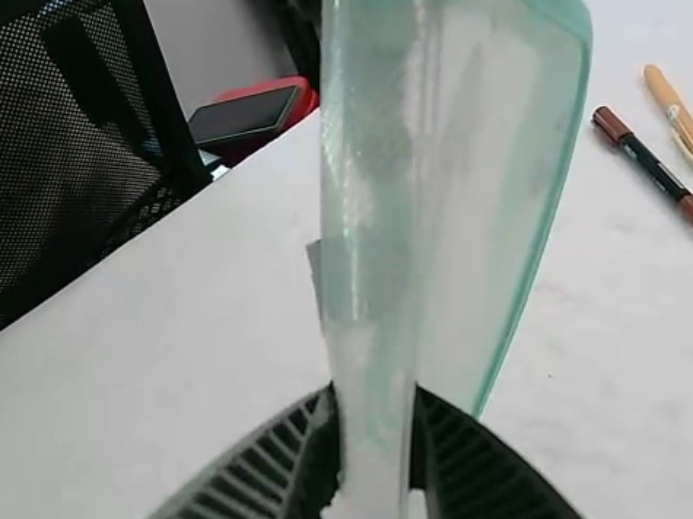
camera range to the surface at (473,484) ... 4.3 in
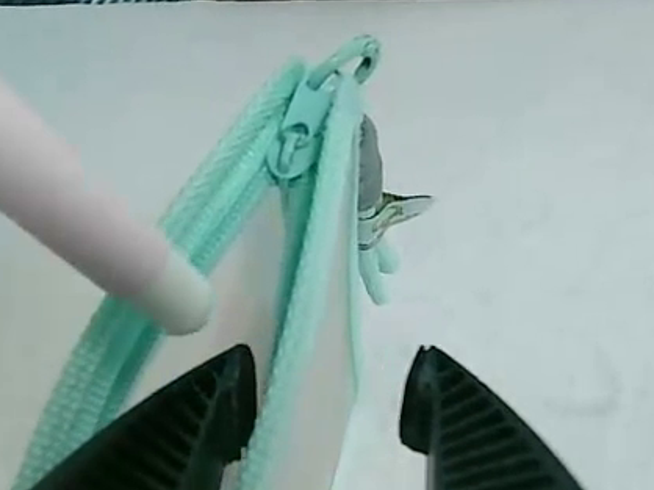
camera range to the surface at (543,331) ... 12.2 in
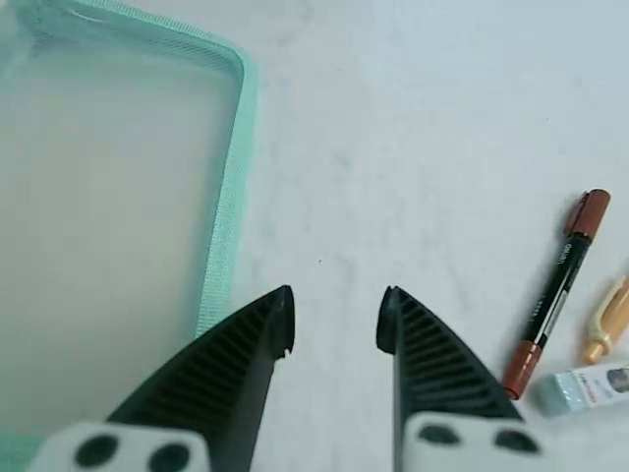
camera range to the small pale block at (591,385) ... 7.7 in
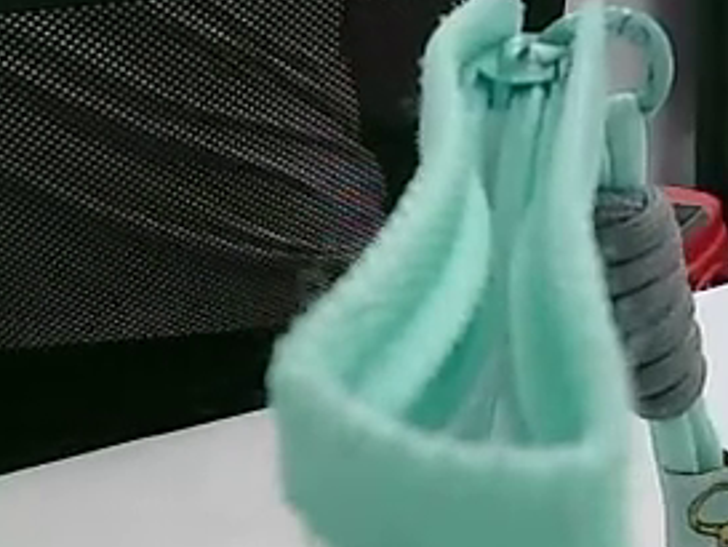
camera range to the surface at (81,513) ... 17.7 in
